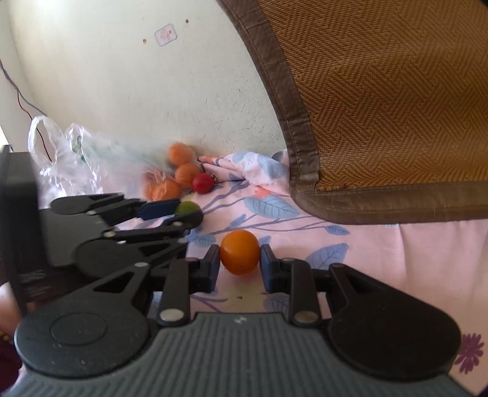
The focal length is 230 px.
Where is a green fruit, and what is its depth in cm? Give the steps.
Pixel: (186, 207)
Edges: (175, 209), (197, 204)
Size in pixels = √((197 - 175)² + (209 - 204)²) = 23 px
Real size ≈ 2.4 cm
Depth = focal length · real size / size in pixels = 230 · 2.4 / 23 = 24.0 cm
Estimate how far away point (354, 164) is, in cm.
21.5
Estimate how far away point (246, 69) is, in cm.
22.8
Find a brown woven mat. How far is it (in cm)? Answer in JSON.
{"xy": [381, 107], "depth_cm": 17.7}
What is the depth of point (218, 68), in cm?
23.9
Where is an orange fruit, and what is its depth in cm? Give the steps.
Pixel: (240, 252)
Edges: (240, 229), (240, 275)
Size in pixels = 275 - 229 = 46 px
Real size ≈ 2.9 cm
Depth = focal length · real size / size in pixels = 230 · 2.9 / 46 = 14.5 cm
